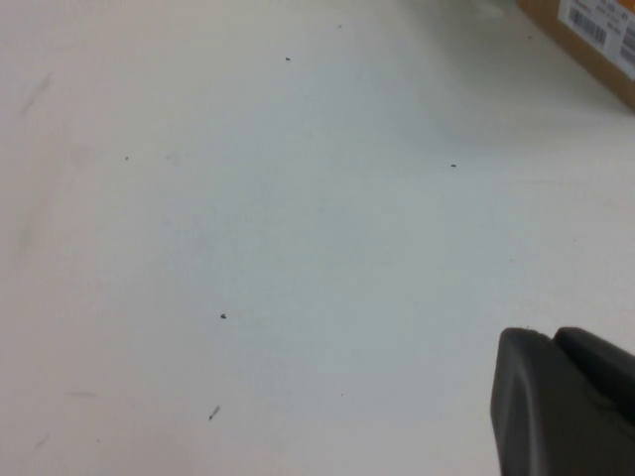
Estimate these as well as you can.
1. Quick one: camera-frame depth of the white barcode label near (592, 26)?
41.9 centimetres
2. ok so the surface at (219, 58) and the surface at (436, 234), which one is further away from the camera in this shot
The surface at (219, 58)
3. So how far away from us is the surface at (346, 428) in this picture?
24.7 centimetres
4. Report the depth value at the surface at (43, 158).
40.1 centimetres
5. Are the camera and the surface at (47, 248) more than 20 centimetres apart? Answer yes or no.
Yes
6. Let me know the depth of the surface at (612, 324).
27.4 centimetres
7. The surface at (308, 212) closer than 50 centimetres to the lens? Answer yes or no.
Yes
